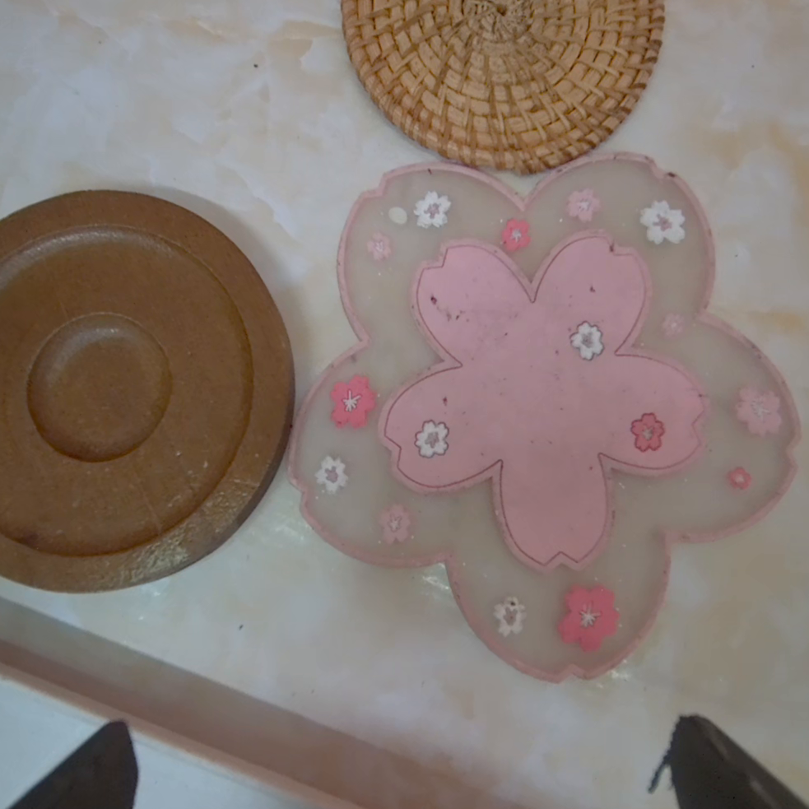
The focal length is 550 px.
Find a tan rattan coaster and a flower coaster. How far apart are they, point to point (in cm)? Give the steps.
Tan rattan coaster: at (502, 58), depth ≈ 18.4 cm
Flower coaster: at (546, 421), depth ≈ 17.1 cm
Gap across the image ≈ 11.3 cm
Depth gap = 18.4 − 17.1 = 1.3 cm
Straight-line distance = √(gap across the image² + depth gap²) = √(11.3² + 1.3²) = 11.4 cm
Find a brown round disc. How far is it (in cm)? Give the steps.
Position in the image: (95, 366)
Edge pixels: (96, 191), (96, 589)
Size in the image = 589 − 191 = 398 px
Real size ≈ 10.9 cm
Distance = focal length × real size / size in the image = 550 × 10.9 / 398 = 15.1 cm
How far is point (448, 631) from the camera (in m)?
0.162
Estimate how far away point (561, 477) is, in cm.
16.9
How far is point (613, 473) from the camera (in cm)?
16.9
